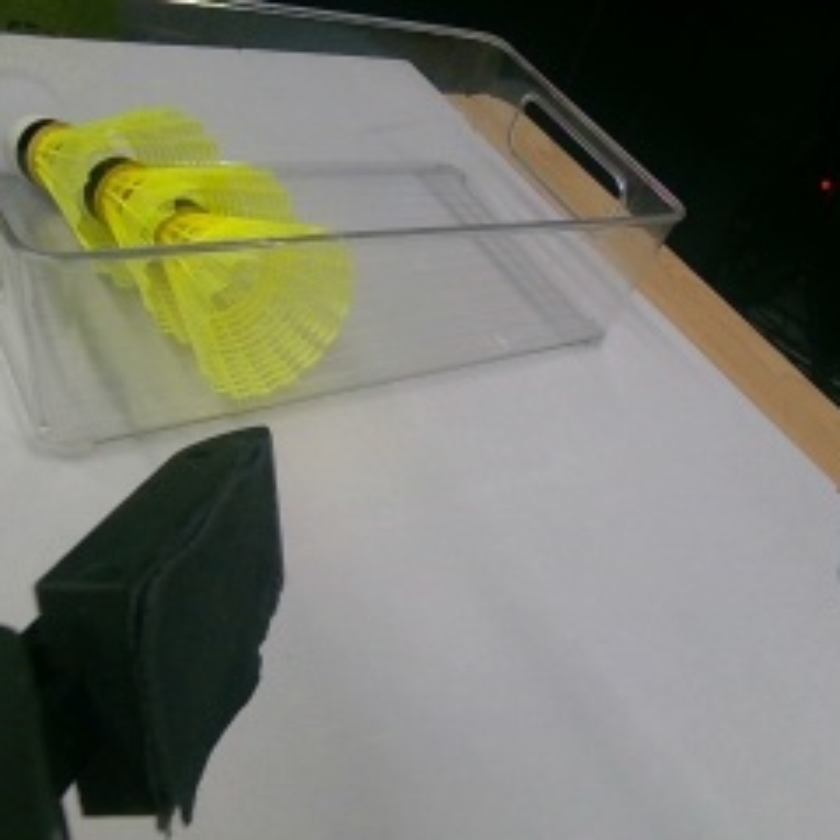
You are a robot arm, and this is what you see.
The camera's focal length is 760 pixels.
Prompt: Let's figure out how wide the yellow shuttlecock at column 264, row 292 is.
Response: 51 mm

